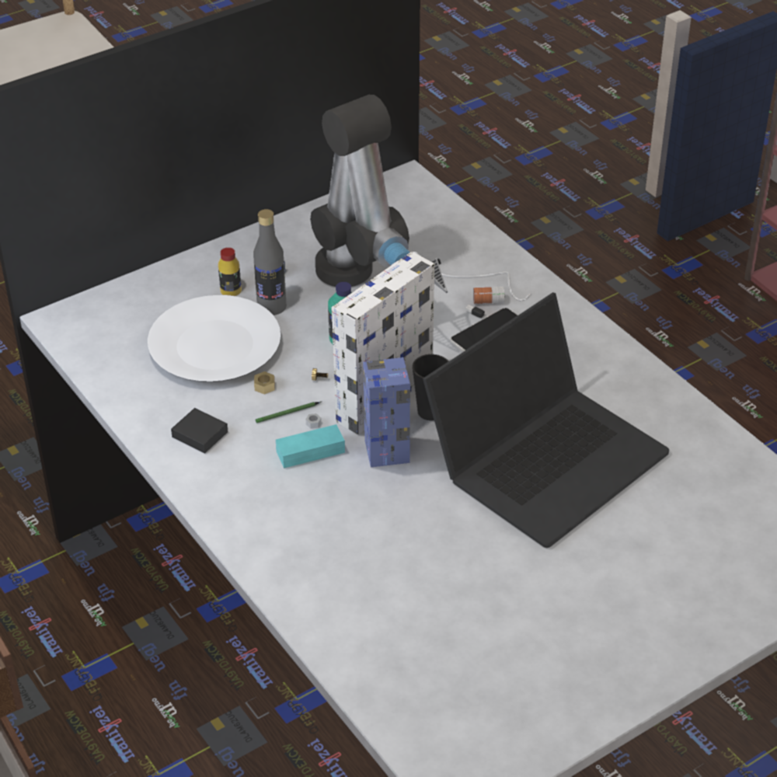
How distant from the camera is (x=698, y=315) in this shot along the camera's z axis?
4.441 metres

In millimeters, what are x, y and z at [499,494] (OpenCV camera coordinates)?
(198, 190, 3009)

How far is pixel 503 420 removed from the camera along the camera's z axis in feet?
10.150

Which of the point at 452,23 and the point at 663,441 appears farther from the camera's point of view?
the point at 452,23

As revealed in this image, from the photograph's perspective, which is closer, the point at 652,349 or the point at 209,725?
the point at 209,725

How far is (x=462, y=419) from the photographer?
9.918 feet

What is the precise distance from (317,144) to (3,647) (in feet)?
4.589

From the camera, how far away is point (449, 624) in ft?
9.196

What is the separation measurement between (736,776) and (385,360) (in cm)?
114.4

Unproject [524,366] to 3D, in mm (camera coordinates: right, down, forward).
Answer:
(250, -41, 3102)

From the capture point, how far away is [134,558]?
3.811 m

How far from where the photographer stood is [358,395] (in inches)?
121.16

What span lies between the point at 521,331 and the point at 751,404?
129.2 centimetres

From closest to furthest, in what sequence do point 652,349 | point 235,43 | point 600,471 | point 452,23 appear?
point 600,471 → point 235,43 → point 652,349 → point 452,23

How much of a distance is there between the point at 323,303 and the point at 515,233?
4.571ft

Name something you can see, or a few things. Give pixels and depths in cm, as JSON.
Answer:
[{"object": "plug", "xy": [475, 311], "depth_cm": 338.8}, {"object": "nut", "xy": [311, 423], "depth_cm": 314.7}]

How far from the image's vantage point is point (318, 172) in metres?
3.658

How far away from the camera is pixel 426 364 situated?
314.8 cm
